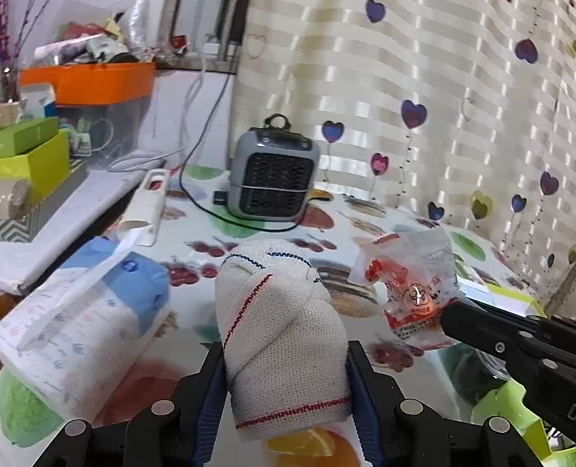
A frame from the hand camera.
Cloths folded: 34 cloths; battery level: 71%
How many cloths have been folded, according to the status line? 34 cloths
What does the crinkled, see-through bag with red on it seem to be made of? Clear plastic
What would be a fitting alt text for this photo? A robot gripper holds a rolled white cloth above a cluttered table with a patterned cover.
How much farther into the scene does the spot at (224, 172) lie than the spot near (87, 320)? 43.6 cm
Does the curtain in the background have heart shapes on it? Yes, it does.
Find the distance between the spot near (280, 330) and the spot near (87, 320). 14.7 cm
